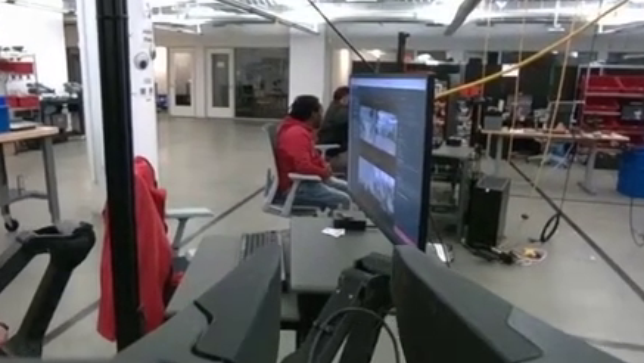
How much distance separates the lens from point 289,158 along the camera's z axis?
11.643 feet

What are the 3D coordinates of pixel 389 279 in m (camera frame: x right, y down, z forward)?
(0.105, 0.154, 0.758)

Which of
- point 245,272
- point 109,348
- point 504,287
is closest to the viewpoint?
point 245,272

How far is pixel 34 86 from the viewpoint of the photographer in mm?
5420

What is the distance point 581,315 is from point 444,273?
366.3cm

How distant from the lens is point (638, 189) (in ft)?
19.41

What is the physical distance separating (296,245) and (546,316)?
94.07 inches

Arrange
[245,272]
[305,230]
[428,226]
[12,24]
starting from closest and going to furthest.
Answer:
[245,272] → [428,226] → [305,230] → [12,24]

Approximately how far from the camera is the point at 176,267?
6.400 feet

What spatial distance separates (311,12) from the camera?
5.48 meters

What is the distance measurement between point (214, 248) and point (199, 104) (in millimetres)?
4338

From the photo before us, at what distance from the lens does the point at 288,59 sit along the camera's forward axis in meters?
5.68

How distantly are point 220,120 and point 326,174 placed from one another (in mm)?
2731

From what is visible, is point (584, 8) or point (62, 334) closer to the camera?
point (62, 334)

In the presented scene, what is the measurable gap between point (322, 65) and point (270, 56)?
0.62 meters

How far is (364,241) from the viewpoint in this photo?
1541 millimetres

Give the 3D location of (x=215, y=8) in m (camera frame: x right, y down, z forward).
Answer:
(-1.221, -1.982, 5.393)

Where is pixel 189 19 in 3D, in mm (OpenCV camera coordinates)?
(-1518, -1840, 5353)

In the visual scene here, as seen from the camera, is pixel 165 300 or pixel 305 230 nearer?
pixel 305 230

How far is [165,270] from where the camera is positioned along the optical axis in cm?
186.3

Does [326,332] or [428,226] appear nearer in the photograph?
[326,332]

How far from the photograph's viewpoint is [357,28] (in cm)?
565.2

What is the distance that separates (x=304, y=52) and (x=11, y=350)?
16.828 ft
